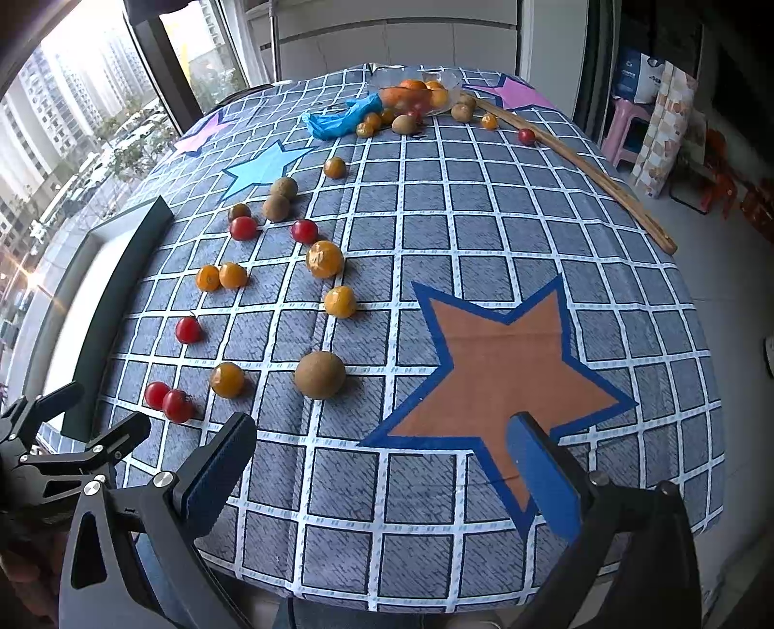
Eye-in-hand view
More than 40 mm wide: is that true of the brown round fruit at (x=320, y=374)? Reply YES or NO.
NO
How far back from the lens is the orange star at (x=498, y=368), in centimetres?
15.6 cm from the camera.
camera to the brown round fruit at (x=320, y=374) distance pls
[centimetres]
Close to 14.9 cm.
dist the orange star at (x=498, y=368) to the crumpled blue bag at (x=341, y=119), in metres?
About 0.313 m, straight-line.
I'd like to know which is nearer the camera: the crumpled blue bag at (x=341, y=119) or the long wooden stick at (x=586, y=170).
Looks like the long wooden stick.
